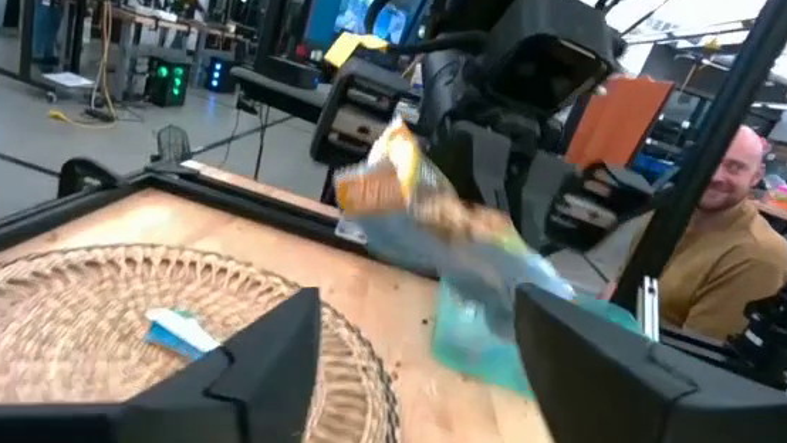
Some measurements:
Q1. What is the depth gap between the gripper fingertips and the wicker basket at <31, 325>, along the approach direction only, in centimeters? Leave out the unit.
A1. 20.3

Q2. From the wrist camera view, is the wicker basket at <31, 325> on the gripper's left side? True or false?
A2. True.

